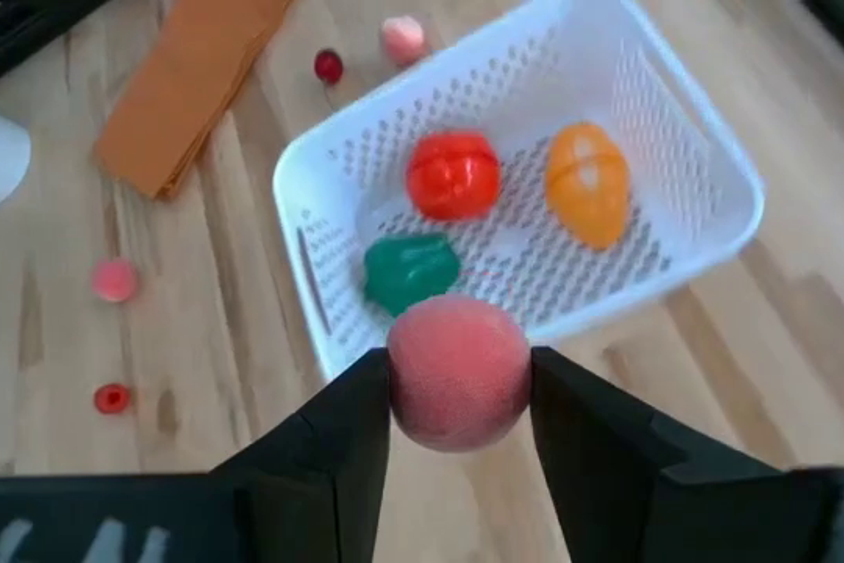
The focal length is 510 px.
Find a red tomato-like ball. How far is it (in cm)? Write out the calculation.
Location: (454, 172)
Edge pixels: (405, 176), (499, 176)
Apparent span = 499 − 405 = 94 px
Actual span ≈ 5.2 cm
Depth = focal length × actual span / apparent span = 510 × 5.2 / 94 = 28.2 cm
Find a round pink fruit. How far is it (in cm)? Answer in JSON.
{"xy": [457, 372], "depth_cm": 9.6}
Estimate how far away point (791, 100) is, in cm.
27.4
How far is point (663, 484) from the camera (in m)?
0.057
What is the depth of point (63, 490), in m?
0.035
